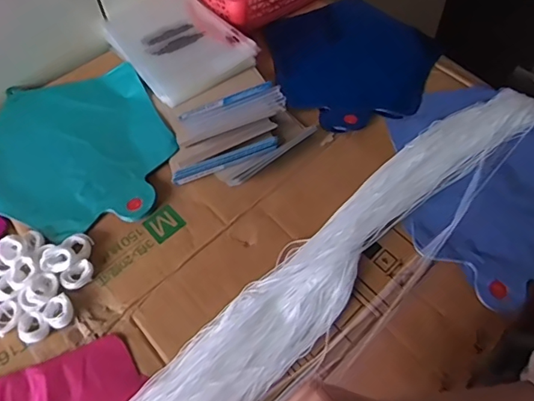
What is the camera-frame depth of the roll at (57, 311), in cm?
43.1
